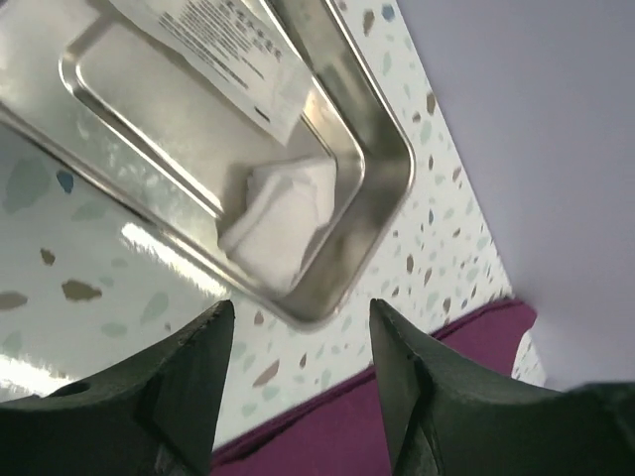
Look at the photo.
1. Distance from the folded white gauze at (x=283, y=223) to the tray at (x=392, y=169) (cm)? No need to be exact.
Approximately 11 cm.
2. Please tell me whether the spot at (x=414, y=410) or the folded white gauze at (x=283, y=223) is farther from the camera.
The folded white gauze at (x=283, y=223).
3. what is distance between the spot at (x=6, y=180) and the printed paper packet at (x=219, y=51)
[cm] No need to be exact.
Approximately 13 cm.
